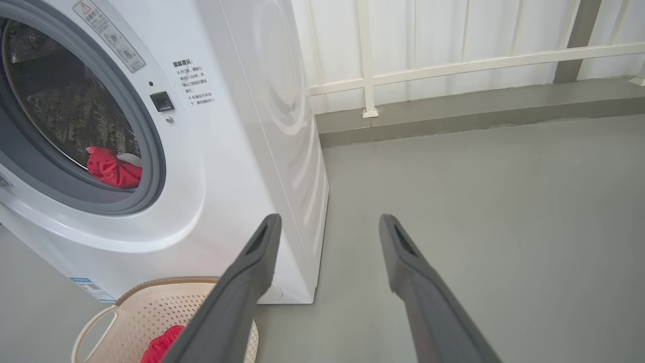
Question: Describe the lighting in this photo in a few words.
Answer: Bright, soft and fairly even.

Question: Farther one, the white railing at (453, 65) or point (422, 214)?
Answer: the white railing at (453, 65)

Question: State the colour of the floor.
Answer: The floor is grey.

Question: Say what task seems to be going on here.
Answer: The gripper seems to be doing laundry, moving clothes between a basket and a washing machine.

